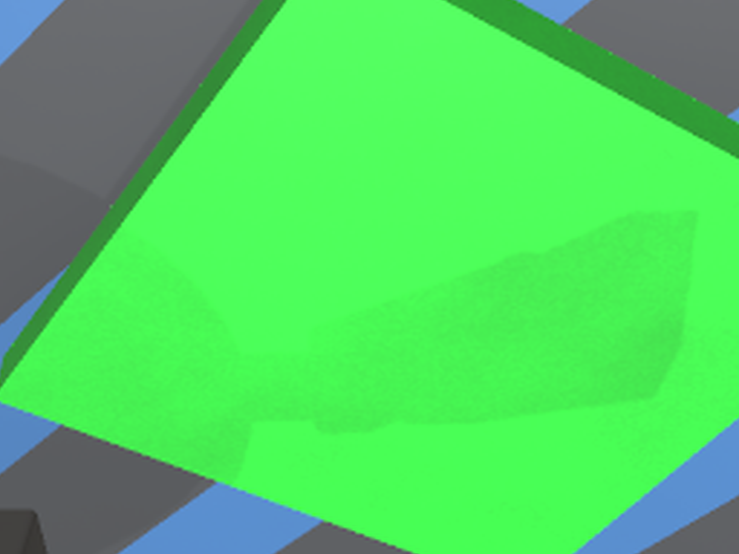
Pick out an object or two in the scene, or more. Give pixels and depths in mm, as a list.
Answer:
- tile (445, 269): 212 mm

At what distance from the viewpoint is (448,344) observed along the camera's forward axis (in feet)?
0.733

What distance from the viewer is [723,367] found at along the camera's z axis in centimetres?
22.6

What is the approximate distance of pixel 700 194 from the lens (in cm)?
20.1

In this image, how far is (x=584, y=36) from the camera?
0.194 meters

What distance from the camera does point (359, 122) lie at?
19.4cm

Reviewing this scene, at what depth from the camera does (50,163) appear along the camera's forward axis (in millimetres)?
211
